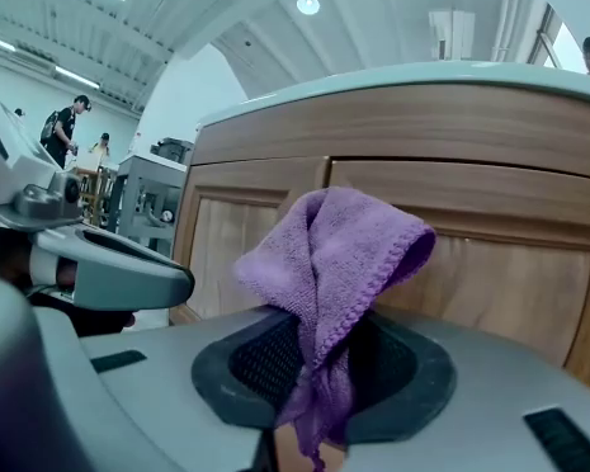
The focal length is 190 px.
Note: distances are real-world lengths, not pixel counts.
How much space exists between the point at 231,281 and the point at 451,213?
232mm

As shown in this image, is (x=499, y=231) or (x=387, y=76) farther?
(x=387, y=76)

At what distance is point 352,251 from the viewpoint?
0.284ft

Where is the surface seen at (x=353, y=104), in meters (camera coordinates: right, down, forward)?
(0.050, -0.118, 0.142)

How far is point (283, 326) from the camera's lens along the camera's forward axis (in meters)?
0.085

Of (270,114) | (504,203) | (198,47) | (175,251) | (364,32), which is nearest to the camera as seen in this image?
(504,203)

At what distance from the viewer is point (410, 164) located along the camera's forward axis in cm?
11.6

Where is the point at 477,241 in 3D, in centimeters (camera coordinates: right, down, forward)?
(12.0, 0.8, 9.4)

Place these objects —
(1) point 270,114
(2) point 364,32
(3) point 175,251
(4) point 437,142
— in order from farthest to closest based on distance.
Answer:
(2) point 364,32, (3) point 175,251, (1) point 270,114, (4) point 437,142

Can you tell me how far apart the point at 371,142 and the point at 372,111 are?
0.031m

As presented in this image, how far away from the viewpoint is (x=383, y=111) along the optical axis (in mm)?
127

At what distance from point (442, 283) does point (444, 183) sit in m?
0.070

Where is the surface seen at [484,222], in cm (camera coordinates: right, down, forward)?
(12.1, -0.4, 8.9)

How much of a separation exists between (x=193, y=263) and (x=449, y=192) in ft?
1.092

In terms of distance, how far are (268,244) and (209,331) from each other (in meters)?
0.055

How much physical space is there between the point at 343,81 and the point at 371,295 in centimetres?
19.1

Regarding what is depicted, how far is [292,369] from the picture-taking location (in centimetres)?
9.8

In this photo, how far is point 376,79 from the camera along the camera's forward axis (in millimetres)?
128

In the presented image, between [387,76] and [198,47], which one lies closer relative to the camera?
[387,76]

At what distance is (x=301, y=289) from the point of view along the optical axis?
0.093 metres

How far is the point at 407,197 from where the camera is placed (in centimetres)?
11.8

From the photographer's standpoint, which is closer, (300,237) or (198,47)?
(300,237)

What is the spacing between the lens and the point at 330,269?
90 mm
